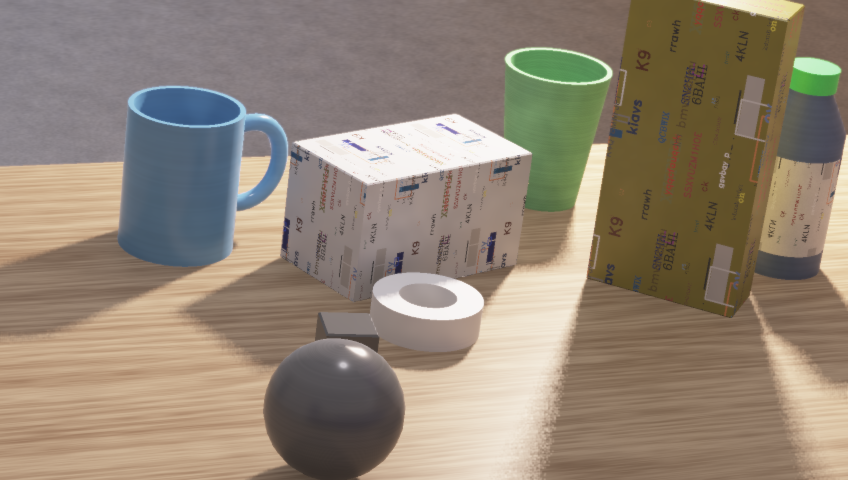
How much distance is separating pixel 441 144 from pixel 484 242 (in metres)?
0.06

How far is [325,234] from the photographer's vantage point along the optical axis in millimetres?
1308

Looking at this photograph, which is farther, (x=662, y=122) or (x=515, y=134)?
(x=515, y=134)

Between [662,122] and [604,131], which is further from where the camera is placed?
[604,131]

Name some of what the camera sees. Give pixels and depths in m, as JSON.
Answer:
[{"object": "ball", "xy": [334, 409], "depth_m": 1.071}, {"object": "bottle", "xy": [803, 175], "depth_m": 1.379}]

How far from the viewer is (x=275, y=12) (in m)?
3.85

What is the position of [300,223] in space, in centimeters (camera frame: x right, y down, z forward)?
(-7.0, -0.9, 132.4)

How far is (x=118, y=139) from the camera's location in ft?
10.61

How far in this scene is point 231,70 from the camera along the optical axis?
355.7 centimetres

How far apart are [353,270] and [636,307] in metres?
0.17

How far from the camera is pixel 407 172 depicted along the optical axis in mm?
1295

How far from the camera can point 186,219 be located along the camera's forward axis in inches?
51.38

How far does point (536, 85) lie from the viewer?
142.1 cm

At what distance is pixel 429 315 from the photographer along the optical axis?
1250mm

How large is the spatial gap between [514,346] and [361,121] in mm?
2164

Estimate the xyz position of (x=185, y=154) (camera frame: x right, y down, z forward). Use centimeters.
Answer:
(-13.1, -4.7, 129.0)

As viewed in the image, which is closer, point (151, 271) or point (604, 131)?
point (151, 271)

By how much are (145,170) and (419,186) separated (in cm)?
15.2
